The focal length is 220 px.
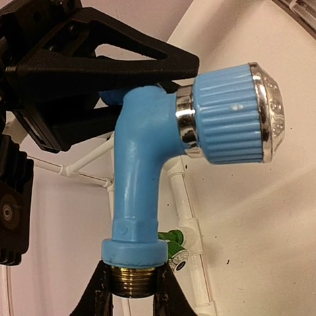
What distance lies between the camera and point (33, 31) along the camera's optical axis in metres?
0.085

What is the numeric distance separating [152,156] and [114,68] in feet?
0.134

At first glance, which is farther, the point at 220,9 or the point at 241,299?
the point at 220,9

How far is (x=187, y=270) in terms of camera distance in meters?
0.387

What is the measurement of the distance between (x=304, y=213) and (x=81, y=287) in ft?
2.126

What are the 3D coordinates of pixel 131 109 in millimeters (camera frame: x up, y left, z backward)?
(20, 11, -88)

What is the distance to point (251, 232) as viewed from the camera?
0.922 feet

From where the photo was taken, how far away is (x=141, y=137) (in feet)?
0.276

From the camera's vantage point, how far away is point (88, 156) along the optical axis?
60.4 centimetres

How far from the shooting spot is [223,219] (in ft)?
1.090

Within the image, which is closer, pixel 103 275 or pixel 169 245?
pixel 103 275

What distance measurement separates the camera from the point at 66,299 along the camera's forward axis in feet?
1.808

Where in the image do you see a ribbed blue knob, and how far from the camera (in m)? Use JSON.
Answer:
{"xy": [224, 114], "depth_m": 0.068}

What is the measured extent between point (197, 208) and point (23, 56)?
0.358 meters

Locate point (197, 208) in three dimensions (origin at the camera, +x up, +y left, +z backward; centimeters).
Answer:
(-8.9, -7.1, -38.7)

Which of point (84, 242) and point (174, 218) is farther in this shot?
point (84, 242)

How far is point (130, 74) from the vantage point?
0.090m

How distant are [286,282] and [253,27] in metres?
0.363
